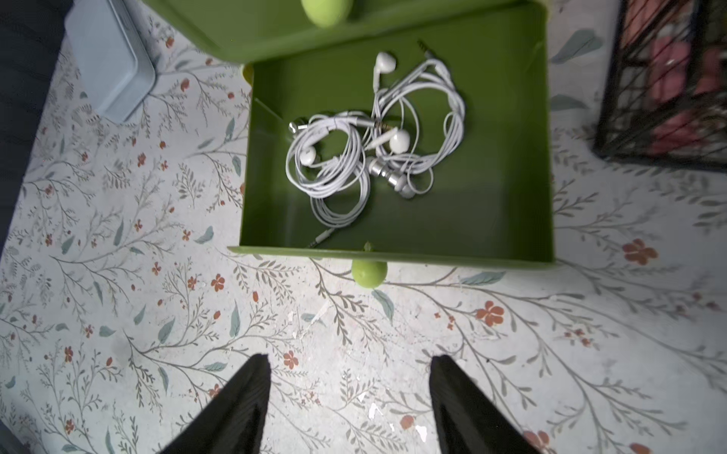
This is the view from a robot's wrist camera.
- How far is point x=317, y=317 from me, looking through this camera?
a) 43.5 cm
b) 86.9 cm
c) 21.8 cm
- c
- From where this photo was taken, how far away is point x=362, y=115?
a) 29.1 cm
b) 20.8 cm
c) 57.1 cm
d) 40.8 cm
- b
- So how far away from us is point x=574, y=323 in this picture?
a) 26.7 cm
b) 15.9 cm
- b
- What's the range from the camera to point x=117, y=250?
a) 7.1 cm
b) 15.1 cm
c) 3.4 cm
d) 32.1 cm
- d
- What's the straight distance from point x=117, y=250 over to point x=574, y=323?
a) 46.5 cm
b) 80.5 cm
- a
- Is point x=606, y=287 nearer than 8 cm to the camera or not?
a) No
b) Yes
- a
